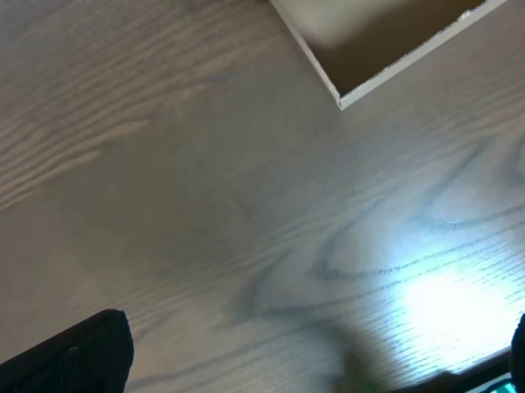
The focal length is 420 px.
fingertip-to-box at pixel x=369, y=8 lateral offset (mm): right 49
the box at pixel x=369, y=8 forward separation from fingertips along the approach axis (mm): 352
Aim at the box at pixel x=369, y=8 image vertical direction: up
